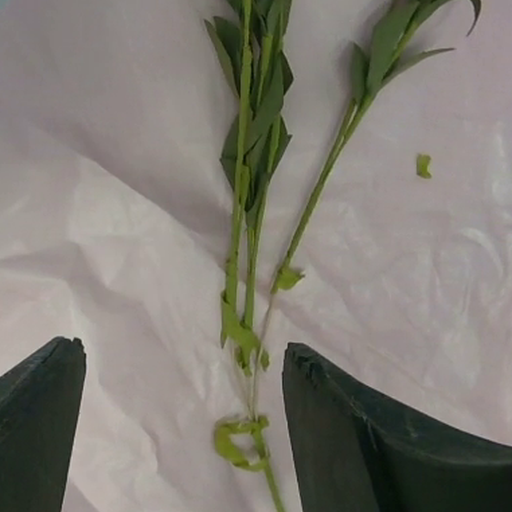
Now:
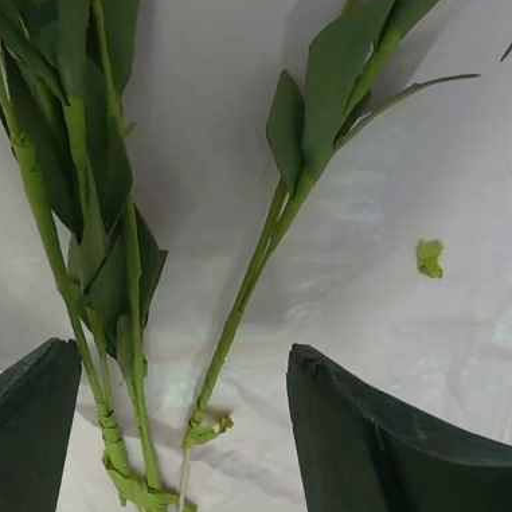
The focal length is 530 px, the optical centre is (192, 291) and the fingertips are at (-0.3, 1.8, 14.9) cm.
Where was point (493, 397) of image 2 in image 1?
[459, 272]
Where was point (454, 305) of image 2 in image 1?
[436, 202]
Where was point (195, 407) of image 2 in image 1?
[281, 265]
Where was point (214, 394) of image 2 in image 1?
[293, 258]
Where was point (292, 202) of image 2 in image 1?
[358, 113]
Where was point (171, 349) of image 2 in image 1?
[273, 218]
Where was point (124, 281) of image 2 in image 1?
[268, 152]
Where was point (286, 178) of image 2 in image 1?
[356, 98]
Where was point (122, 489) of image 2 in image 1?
[227, 324]
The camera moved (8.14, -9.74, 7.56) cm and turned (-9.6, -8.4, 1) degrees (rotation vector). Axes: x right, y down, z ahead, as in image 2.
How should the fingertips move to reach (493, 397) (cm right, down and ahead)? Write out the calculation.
In image 1: (459, 272)
Lens distortion: small
Corrected for the turn = (459, 272) rotated by (9.6, 8.4, -1) degrees = (572, 169)
Parallax in y = 169 - 397 = -228 px
Pixels from centre = 169 - 291 = -122 px
Depth = (focal length * move down - pixels from centre * move ahead) / parallax = (530 * (-9.74) - (-122) * 7.56) / (-228) = (-5162.2 - (-922.32)) / (-228) = -4239.88 / (-228) = 18.6 cm
Right of the camera = (x - centre x) * depth / focal length = (493 - 192) * 18.6 / 530 = 10.6 cm
Down from the camera = (y - centre y) * depth / focal length = (397 - 291) * 18.6 / 530 = 3.7 cm
From the fingertips = (right, down, depth) - fingertips = (10.6, 3.7, 18.6) - (-0.3, 1.8, 14.9) = (10.9, 1.9, 3.7) cm
Is that point where the fingertips would close? no
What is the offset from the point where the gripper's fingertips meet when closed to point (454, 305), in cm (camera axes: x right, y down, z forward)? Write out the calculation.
In image 1: (436, 202)
Lens distortion: small
Corrected for the turn = (436, 202) rotated by (9.6, 8.4, -1) degrees = (550, 89)
Parallax in y = 89 - 305 = -216 px
Pixels from centre = 89 - 291 = -202 px
Depth = (focal length * move down - pixels from centre * move ahead) / parallax = (530 * (-9.74) - (-202) * 7.56) / (-216) = (-5162.2 - (-1527.12)) / (-216) = -3635.08 / (-216) = 16.8 cm
Right of the camera = (x - centre x) * depth / focal length = (454 - 192) * 16.8 / 530 = 8.3 cm
Down from the camera = (y - centre y) * depth / focal length = (305 - 291) * 16.8 / 530 = 0.4 cm
From the fingertips = (right, down, depth) - fingertips = (8.3, 0.4, 16.8) - (-0.3, 1.8, 14.9) = (8.6, -1.4, 1.9) cm
Is that point where the fingertips would close? no
